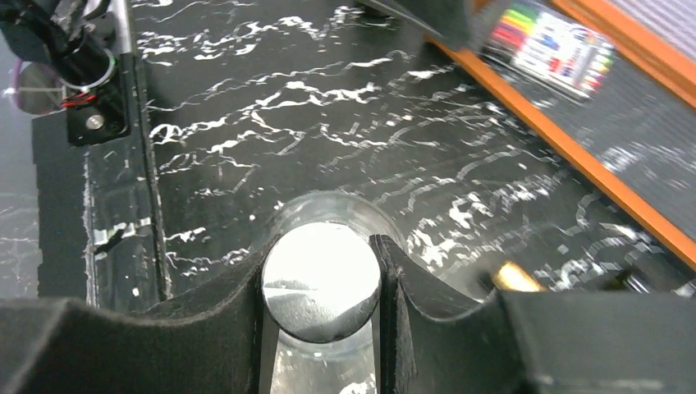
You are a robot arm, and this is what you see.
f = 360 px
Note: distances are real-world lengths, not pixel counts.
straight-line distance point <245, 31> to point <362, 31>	157 mm.
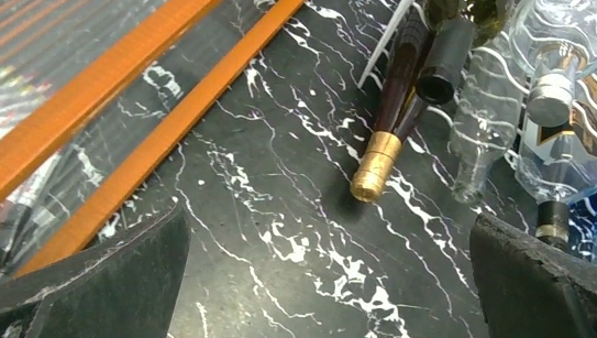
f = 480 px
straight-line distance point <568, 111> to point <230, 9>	351 mm.
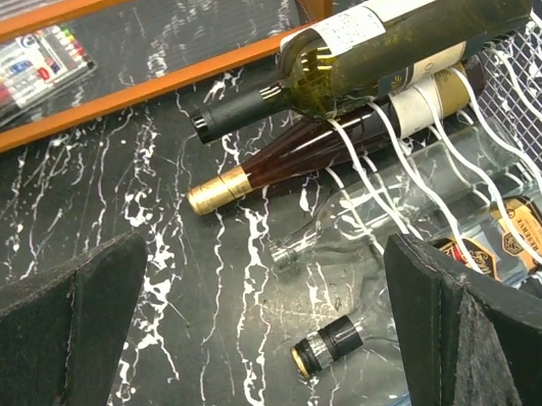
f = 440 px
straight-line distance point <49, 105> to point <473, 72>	484 mm.
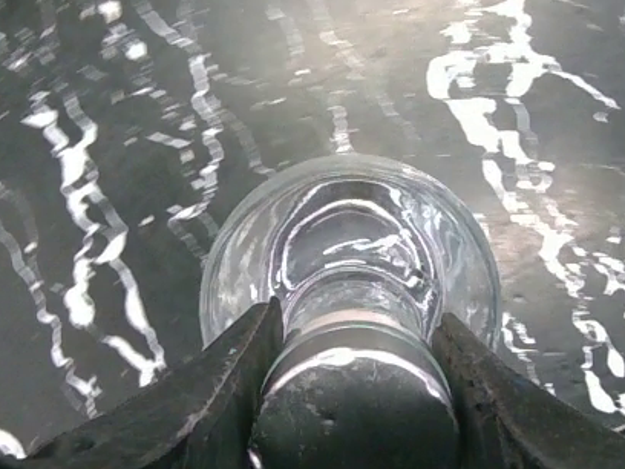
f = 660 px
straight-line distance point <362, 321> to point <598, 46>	248 mm.
